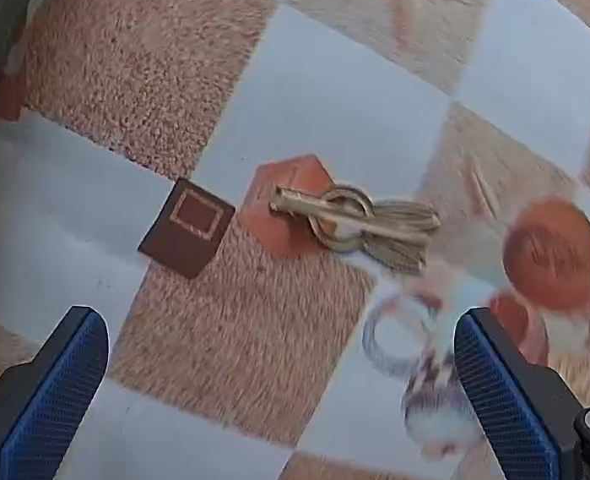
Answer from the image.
1. Measure how far the spot at pixel [164, 418] and the spot at pixel [509, 15] are from each other. Report lengths in mm.
185 mm
2. distance the spot at pixel [290, 37] and the spot at pixel [570, 268]
Report lengths in mm.
137 mm
3. What is the direct line distance between the spot at pixel [393, 82] and the spot at pixel [324, 223] (mm)?
51 mm
4. So is the spot at pixel [509, 15] further from the camera than 80 mm, would you say? Reply YES or NO.
YES
5. Between the spot at pixel [164, 418] and the spot at pixel [530, 212], how much farther out is the latter (mm)?
24 mm
6. The spot at pixel [290, 37] closer than 200 mm to the lens? Reply YES or NO.
YES
7. I'd like the distance from the camera to the spot at pixel [570, 268]. Report lengths in mm.
186 mm
8. What's the z-distance of the spot at pixel [324, 223] from the camera (mm)?
160 mm
